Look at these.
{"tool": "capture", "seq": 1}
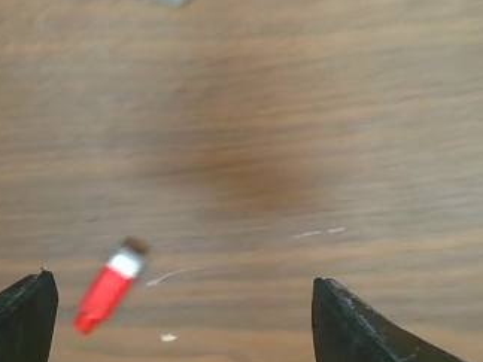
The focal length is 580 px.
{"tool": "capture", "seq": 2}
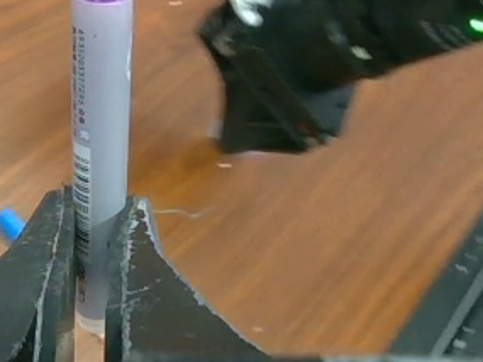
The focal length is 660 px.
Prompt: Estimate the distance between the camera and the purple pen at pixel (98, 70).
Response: 11.2 cm.

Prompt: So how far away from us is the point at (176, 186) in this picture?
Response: 44.0 cm.

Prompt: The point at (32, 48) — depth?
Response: 42.4 cm.

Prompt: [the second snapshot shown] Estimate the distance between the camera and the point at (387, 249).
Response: 51.5 cm.

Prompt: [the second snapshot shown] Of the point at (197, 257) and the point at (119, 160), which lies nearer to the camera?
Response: The point at (119, 160).

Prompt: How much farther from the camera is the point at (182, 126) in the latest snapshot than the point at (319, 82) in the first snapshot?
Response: 23.7 cm.

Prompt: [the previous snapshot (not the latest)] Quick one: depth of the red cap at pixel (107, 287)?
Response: 23.5 cm.

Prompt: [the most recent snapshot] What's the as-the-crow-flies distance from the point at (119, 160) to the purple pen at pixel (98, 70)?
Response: 2.0 cm.

